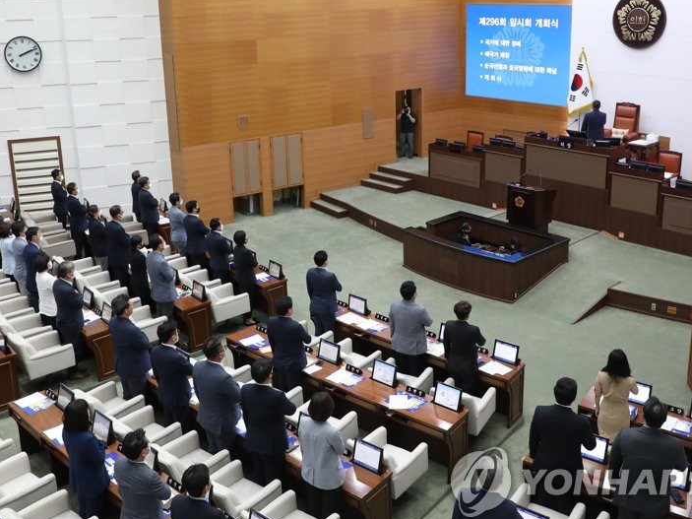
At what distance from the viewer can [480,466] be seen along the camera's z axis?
22.3 feet

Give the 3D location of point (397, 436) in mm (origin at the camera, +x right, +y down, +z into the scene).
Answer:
(460, 1598, 7186)

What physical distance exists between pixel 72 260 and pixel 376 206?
18.7 ft

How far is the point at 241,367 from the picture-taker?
7655mm

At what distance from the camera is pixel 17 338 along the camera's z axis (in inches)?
326

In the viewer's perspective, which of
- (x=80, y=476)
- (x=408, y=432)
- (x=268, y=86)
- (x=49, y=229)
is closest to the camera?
(x=80, y=476)

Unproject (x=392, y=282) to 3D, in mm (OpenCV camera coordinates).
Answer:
(690, 340, 11943)

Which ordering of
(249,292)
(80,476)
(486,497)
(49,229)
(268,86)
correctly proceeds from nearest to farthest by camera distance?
(486,497), (80,476), (249,292), (49,229), (268,86)

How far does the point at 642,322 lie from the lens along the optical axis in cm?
1042

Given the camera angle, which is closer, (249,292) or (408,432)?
(408,432)

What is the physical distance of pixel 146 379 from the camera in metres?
7.50

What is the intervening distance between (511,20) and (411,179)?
155 inches

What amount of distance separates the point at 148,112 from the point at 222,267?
5.22 m

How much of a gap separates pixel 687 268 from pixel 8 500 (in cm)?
961

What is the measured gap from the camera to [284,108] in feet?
50.0

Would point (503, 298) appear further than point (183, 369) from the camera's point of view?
Yes

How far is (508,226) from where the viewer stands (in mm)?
12425

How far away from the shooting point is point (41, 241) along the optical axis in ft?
39.3

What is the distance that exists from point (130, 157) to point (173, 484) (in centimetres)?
972

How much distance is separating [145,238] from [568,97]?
8785 millimetres

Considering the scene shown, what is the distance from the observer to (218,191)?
14.9m

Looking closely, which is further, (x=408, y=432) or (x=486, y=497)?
(x=408, y=432)

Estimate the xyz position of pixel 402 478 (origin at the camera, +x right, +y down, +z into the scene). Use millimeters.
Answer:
(438, 1713, 6250)
